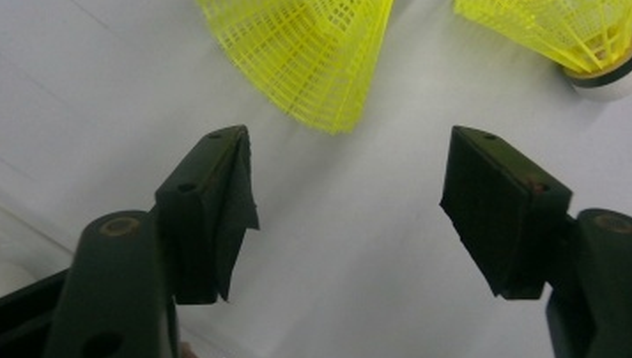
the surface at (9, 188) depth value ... 0.140 m
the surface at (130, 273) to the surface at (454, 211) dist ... 0.081 m
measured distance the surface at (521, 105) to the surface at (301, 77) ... 0.098 m
